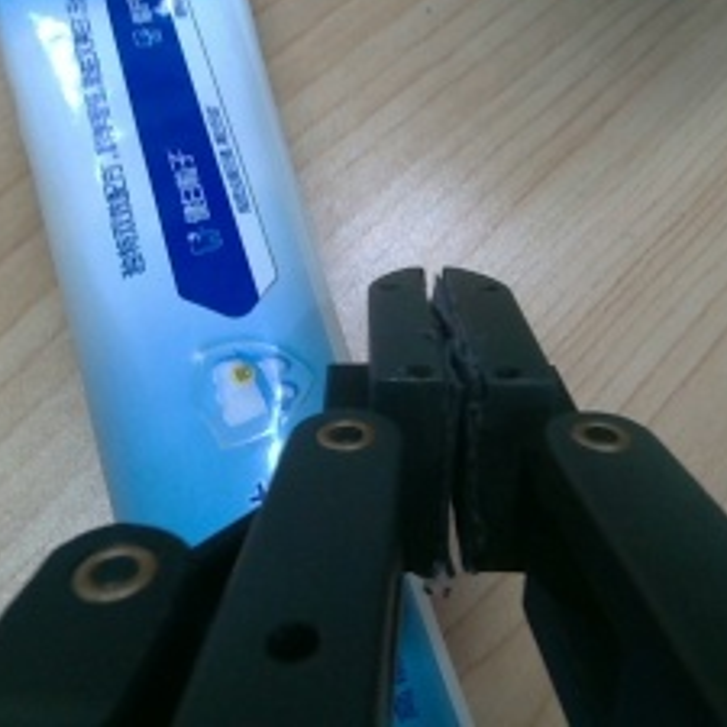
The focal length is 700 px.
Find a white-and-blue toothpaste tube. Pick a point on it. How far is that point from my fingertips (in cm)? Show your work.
Where the fingertips would meet: pixel (418, 309), depth ~ 10.8 cm
White-and-blue toothpaste tube: pixel (205, 331), depth ~ 10.4 cm
Forward = object depth - fingertip depth = 10.4 - 10.8 = -0.4 cm
Right of the fingertips ~ -3.2 cm
Down from the fingertips ~ 0.3 cm
Distance = sqrt(forward**2 + right**2 + down**2) = sqrt((-0.4)**2 + (-3.2)**2 + 0.3**2) = 3.2 cm
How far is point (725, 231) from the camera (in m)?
0.151
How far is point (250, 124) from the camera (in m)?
0.118
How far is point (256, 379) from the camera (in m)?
0.101
